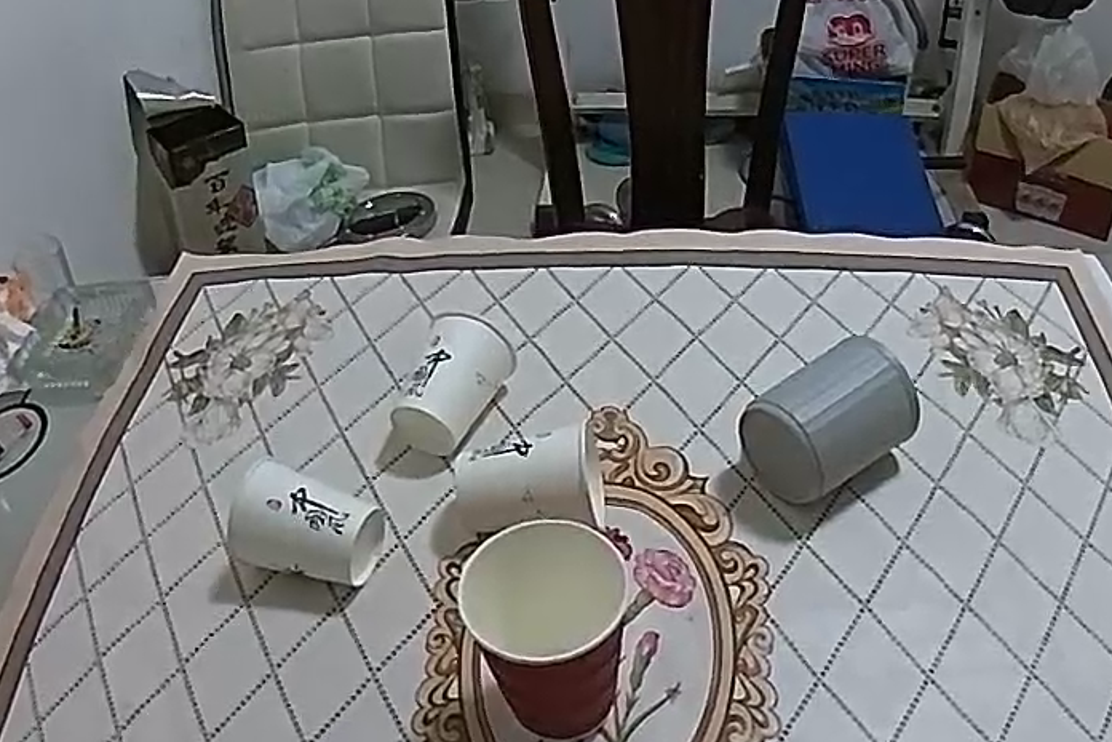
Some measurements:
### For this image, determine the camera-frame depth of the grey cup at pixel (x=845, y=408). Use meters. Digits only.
0.634

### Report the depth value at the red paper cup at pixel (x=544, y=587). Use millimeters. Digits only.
495

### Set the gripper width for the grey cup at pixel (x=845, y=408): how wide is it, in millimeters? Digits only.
77

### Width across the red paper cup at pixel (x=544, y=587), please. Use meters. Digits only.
0.082

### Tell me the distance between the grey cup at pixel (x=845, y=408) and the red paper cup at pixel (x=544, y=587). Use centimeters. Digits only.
24.7

